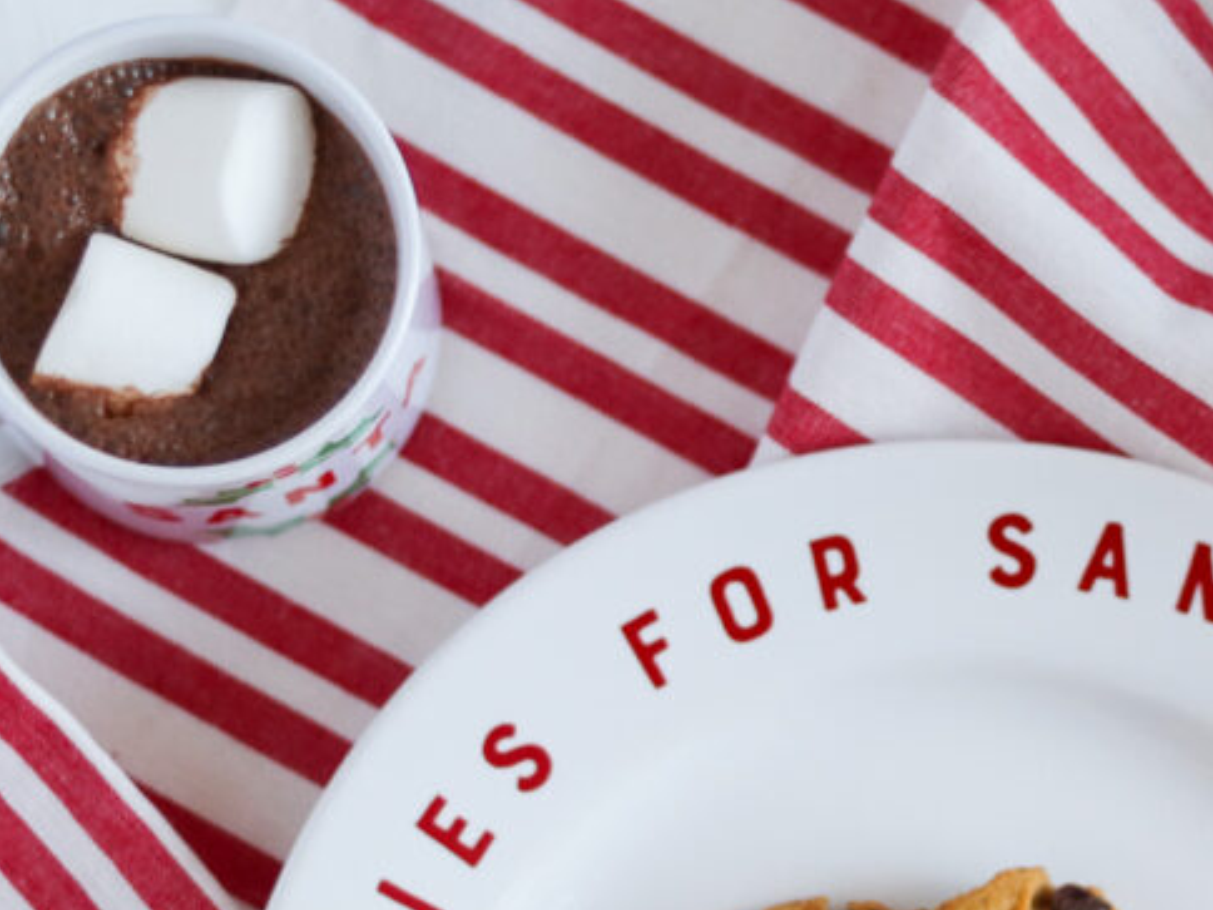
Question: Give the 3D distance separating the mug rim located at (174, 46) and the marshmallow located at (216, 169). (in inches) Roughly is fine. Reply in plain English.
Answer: The distance is about 1 in.

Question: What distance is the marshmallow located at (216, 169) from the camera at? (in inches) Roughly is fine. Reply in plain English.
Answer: Somewhere near 23 in.

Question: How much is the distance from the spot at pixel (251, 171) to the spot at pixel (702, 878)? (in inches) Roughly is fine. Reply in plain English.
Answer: Straight line: 6 in.

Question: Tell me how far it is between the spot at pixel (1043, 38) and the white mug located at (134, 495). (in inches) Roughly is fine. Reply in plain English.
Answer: Somewhere around 7 in.

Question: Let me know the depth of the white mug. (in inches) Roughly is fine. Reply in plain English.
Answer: It's 23 in away.

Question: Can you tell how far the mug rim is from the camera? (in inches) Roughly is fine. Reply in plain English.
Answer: Roughly 23 in from the viewpoint.

